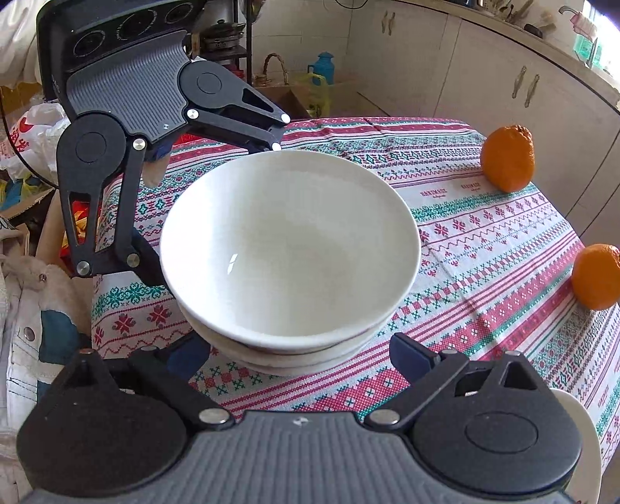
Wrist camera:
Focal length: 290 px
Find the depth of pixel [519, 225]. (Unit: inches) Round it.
approx. 11 in
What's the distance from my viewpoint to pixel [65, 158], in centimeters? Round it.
approx. 10 cm
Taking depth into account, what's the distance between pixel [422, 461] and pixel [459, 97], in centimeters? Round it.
approx. 132 cm
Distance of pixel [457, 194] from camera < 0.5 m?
yes
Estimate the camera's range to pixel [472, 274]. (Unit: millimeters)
approx. 230 mm
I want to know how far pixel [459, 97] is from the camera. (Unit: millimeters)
approx. 923 mm
